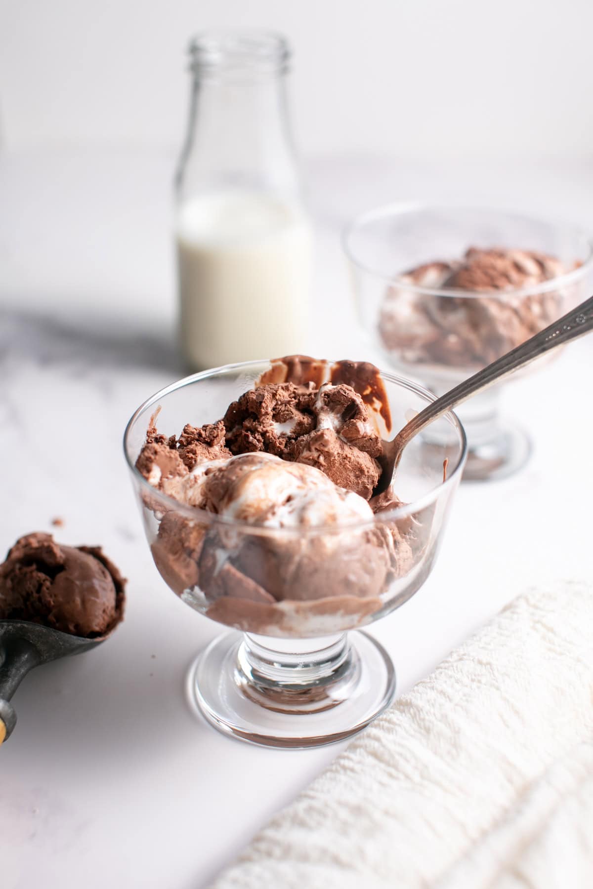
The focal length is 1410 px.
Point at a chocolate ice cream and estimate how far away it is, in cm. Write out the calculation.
Position in the image: (280, 503)
Endpoints: (240, 626), (325, 364)
Apparent size = sqrt((325 - 240)^2 + (626 - 364)^2) = 275 px
Physical size: about 8.0 cm
Distance = focal length * physical size / apparent size = 1410 * 8.0 / 275 = 41.0 cm
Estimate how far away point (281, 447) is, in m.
0.447
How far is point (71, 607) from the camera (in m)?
0.455
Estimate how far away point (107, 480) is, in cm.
57.4
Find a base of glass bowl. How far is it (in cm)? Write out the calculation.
Position in the image: (292, 686)
Endpoints: (190, 690), (394, 684)
Apparent size = sqrt((394 - 190)^2 + (690 - 684)^2) = 204 px
Physical size: about 6.7 cm
Distance = focal length * physical size / apparent size = 1410 * 6.7 / 204 = 46.3 cm
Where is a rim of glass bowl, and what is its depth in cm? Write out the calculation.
Position in the image: (297, 529)
Endpoints: (123, 452), (460, 473)
Apparent size = sqrt((460 - 123)^2 + (473 - 452)^2) = 338 px
Physical size: about 9.5 cm
Distance = focal length * physical size / apparent size = 1410 * 9.5 / 338 = 39.6 cm
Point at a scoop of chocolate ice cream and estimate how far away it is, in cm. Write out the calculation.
Position in the image: (470, 313)
Endpoints: (381, 333), (565, 270)
Apparent size = sqrt((565 - 381)^2 + (333 - 270)^2) = 194 px
Physical size: about 8.0 cm
Distance = focal length * physical size / apparent size = 1410 * 8.0 / 194 = 58.1 cm
